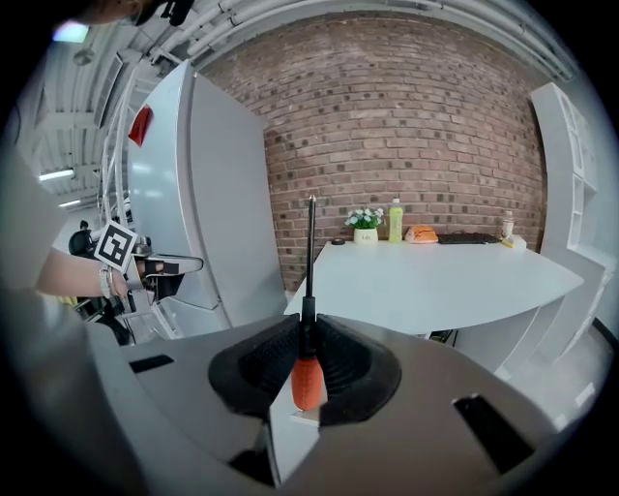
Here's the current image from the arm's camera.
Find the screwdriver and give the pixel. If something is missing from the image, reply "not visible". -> (x=306, y=373)
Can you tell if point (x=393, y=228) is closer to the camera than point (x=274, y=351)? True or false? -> False
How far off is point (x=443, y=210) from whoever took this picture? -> 63.1 centimetres
